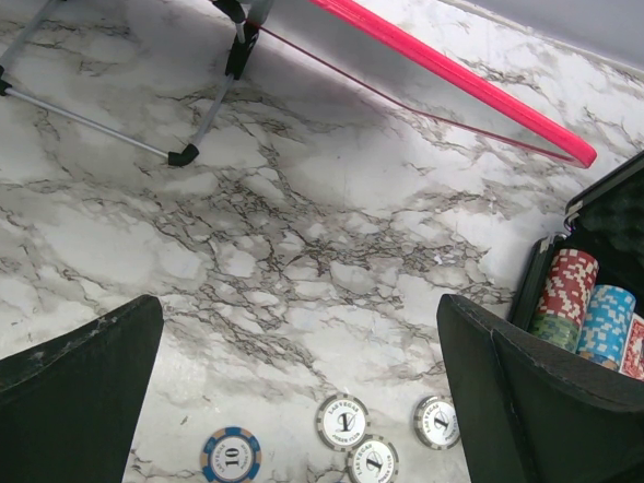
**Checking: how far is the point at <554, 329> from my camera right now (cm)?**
37.5 cm.

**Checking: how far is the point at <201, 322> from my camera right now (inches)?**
13.4 in.

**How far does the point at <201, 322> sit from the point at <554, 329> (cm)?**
27.5 cm.

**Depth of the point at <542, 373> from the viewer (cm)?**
8.3 cm.

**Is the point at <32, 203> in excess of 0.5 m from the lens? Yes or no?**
No.

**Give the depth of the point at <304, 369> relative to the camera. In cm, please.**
35.1 cm.

